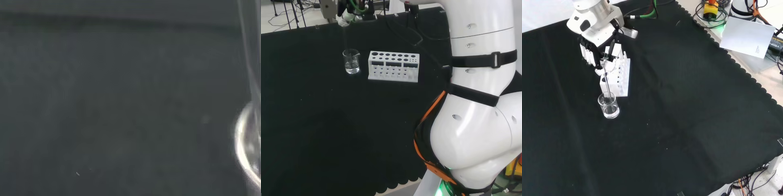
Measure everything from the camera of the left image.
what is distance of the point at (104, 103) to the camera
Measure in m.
0.426
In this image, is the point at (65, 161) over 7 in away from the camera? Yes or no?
yes
